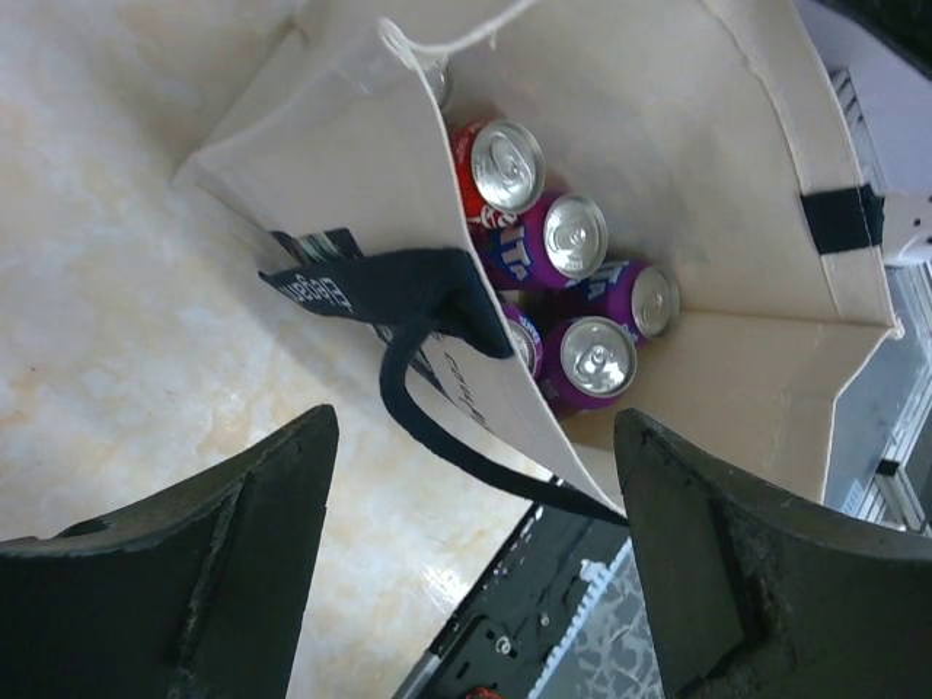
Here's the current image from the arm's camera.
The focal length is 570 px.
TCP lateral offset to the beverage at <497, 153> (mm; count left as positive): -11
left or right the purple aluminium soda can at <632, 291>: right
the purple aluminium soda can at <632, 291> distance from lens (mm): 400
tool tip to the beverage at <497, 153> along axis (mm): 218
